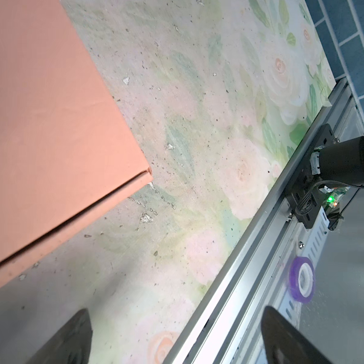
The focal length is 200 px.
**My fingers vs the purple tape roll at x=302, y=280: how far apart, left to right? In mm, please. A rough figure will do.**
174 right

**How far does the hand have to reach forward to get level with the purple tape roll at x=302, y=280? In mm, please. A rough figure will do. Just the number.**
135

